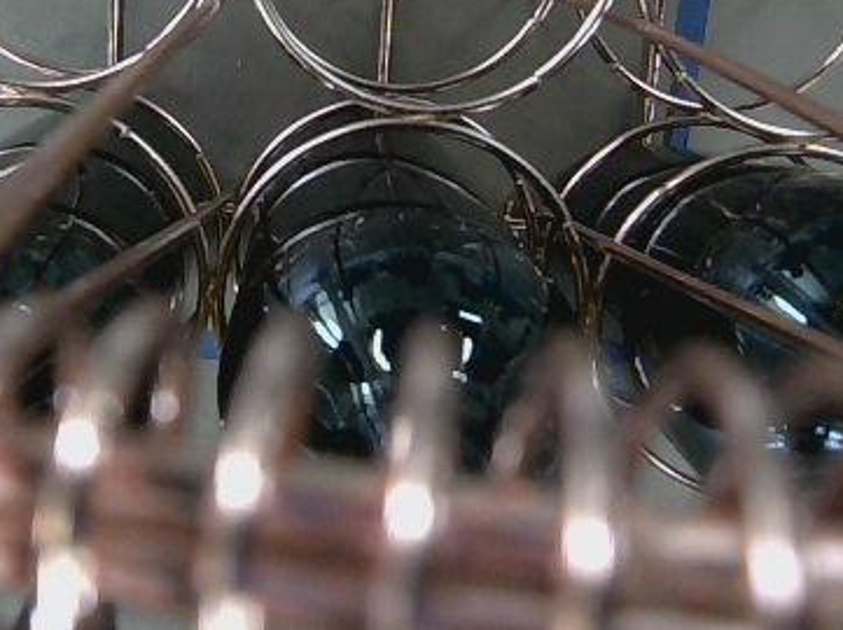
For the tool to point directly at the blurred twisted handle @ (381,521), does it move up or down in the camera picture?

up

How far away does the blurred twisted handle @ (381,521) sit from the point where this was shot, in mm?

100

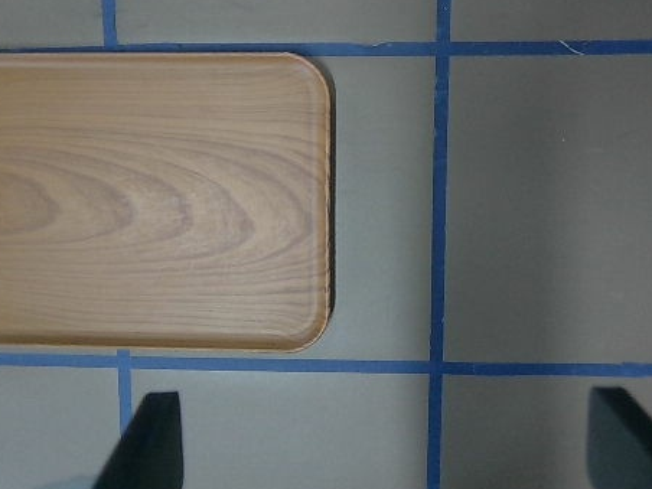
How far away does the tray @ (124,201) sit from the point where this was shot, in mm?

509

